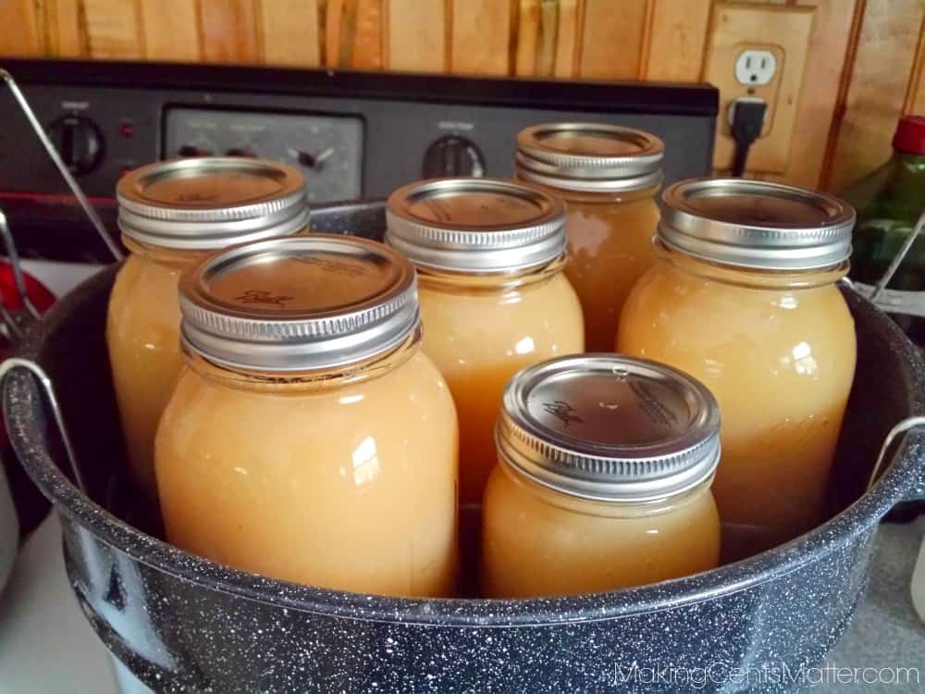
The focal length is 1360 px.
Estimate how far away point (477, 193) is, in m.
0.552
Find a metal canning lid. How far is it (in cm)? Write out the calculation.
Location: (298, 303)
Edges: (181, 312), (416, 295)
Size in pixels = sqrt((416 - 181)^2 + (312 - 295)^2) = 236 px
Physical size: about 7.8 cm
Depth = focal length * physical size / size in pixels = 1360 * 7.8 / 236 = 44.9 cm
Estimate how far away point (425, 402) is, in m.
0.466
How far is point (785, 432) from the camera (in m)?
0.517
